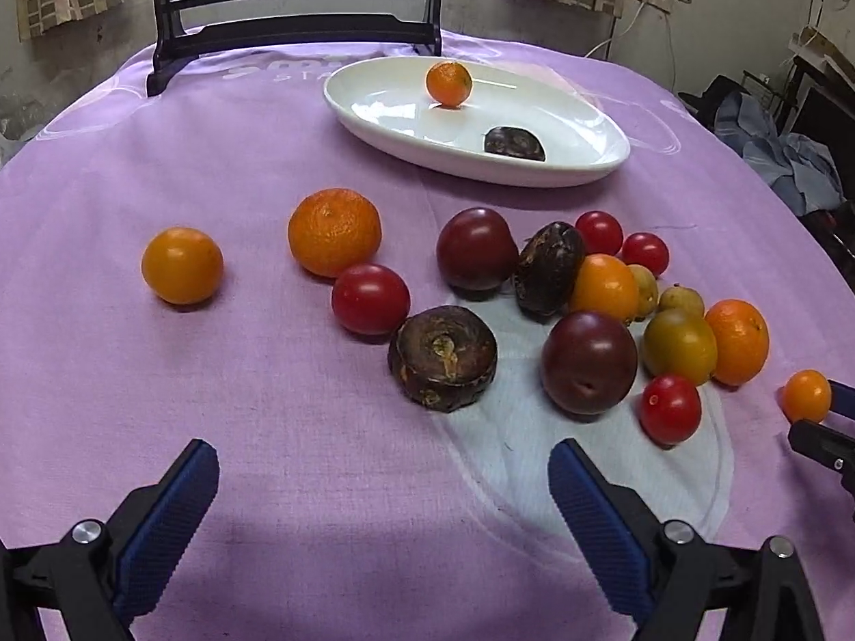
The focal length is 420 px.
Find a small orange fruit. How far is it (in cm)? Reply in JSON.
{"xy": [333, 226], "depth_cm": 18.4}
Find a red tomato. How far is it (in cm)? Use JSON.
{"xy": [371, 301], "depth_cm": 16.4}
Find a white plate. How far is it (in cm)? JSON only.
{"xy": [378, 97], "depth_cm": 33.7}
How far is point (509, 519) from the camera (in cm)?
13.1
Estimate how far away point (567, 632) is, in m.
0.103
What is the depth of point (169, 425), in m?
0.146
